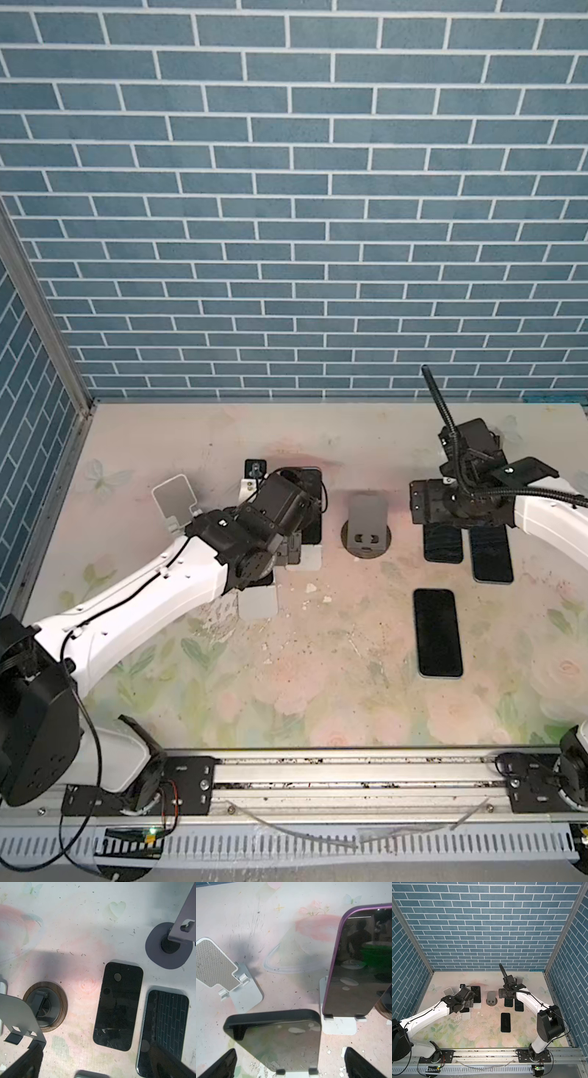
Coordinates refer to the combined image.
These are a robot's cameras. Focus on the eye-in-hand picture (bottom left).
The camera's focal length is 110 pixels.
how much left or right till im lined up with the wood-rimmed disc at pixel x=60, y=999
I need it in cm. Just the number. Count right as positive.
-6.4
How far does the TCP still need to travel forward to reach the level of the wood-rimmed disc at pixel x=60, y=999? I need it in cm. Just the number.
11.8
